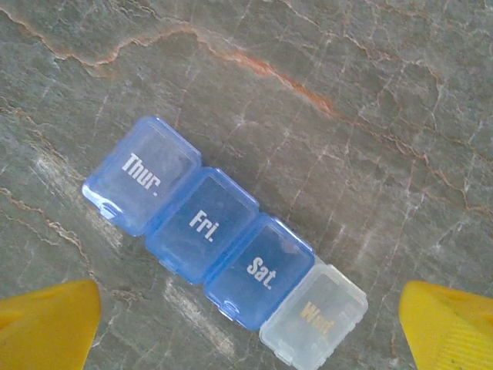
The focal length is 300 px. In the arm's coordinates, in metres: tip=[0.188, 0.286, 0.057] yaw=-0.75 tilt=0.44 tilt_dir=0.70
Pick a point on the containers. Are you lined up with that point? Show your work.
Containers: pixel (223, 239)
Spot straight below the gripper: (247, 272)
Gap right in the image ≈ -0.009 m
Gap up in the image ≈ 0.014 m
Image right, in the arm's axes = (cos(yaw), sin(yaw)) = (cos(-0.75), sin(-0.75)) = (0.732, -0.682)
Image up, in the arm's axes = (-sin(yaw), cos(yaw)) = (0.682, 0.732)
Move = gap right * image right + gap up * image up = -0.009 * (0.732, -0.682) + 0.014 * (0.682, 0.732) = (0.003, 0.016) m
Target = tip + move = (0.188, 0.286) + (0.003, 0.016) = (0.191, 0.302) m
Distance to move = sqrt(0.003^2 + 0.016^2) = 0.016 m
Lined up (within 0.02 m)? 0.016 < 0.02, so yes
